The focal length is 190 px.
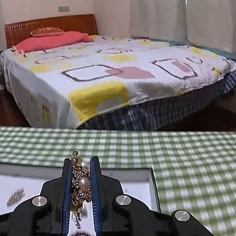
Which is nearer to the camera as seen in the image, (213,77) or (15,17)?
(213,77)

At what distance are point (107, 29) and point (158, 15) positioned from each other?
1.069 m

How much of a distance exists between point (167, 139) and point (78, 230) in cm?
34.4

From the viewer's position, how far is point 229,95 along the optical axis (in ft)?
4.789

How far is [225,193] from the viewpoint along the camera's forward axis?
12.30 inches

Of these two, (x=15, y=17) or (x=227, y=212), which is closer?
(x=227, y=212)

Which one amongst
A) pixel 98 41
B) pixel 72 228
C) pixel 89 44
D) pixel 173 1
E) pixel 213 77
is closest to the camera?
pixel 72 228

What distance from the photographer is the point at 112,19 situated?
2438mm

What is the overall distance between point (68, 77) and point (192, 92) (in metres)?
0.635

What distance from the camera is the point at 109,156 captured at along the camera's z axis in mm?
447

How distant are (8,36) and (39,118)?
1.839 m

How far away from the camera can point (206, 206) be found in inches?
11.50

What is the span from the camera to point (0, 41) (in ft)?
6.267

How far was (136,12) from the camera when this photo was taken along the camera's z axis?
1938mm

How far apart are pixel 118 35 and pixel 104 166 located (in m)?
2.409

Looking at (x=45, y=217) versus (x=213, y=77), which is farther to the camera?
(x=213, y=77)

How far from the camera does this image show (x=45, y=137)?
0.524 metres

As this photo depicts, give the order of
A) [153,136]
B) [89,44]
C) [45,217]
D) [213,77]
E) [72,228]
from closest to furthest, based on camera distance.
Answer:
[45,217] < [72,228] < [153,136] < [213,77] < [89,44]

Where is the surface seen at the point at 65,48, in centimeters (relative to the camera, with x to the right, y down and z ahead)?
(-51.3, -70.6, 178.1)

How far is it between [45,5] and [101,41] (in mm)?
1115

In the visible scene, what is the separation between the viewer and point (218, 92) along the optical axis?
1.199 m

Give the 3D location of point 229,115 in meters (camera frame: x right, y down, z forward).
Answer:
(1.046, -0.021, 1.558)

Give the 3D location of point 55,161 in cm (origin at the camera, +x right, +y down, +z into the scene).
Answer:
(-14.6, 10.4, 42.4)
